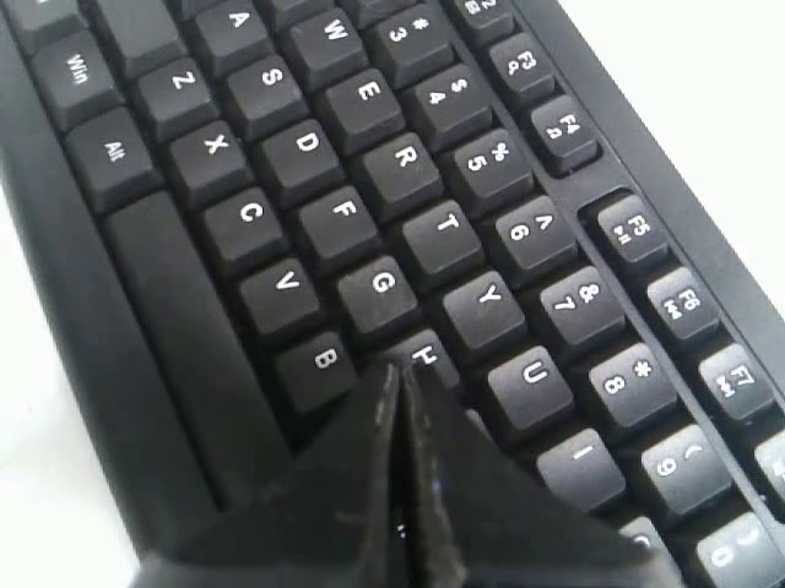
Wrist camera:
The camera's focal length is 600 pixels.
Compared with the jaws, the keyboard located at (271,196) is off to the left.
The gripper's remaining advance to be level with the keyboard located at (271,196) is 3.7 cm.
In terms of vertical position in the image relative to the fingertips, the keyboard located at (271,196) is further up.
